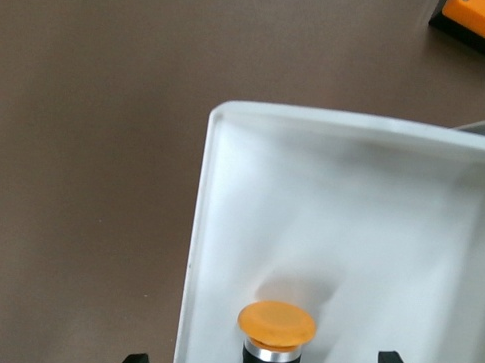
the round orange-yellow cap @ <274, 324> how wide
3.8 centimeters
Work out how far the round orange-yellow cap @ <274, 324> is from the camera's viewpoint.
18.4 centimeters
